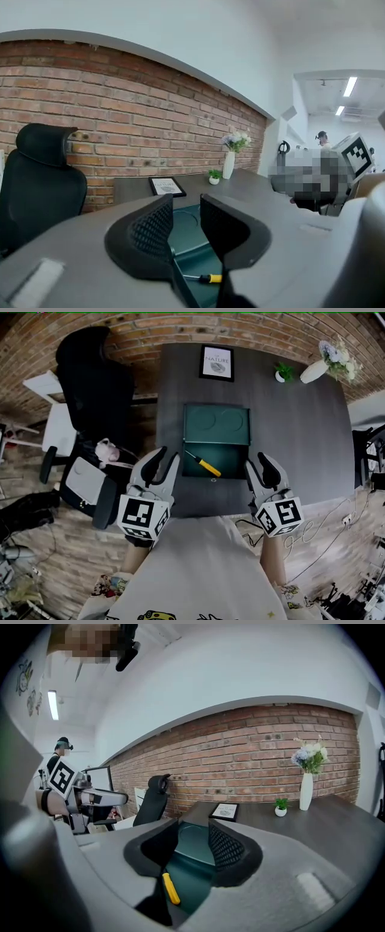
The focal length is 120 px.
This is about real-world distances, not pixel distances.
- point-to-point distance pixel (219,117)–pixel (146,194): 0.757 m
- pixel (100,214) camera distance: 0.063 m
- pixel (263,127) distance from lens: 1.402 m
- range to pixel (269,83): 1.035 m
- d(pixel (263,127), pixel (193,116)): 1.163 m
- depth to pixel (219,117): 0.893 m
